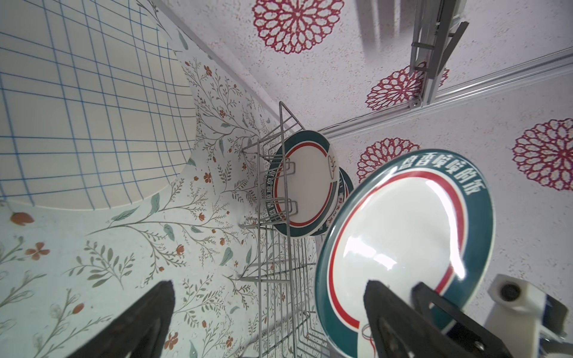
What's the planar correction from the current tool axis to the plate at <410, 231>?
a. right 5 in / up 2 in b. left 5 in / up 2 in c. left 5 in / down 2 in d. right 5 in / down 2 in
d. right 5 in / down 2 in

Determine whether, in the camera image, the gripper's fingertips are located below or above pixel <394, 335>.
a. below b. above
b. above

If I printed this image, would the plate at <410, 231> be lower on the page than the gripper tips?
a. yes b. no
b. no

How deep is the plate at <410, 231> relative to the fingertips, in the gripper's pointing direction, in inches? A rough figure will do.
4 in

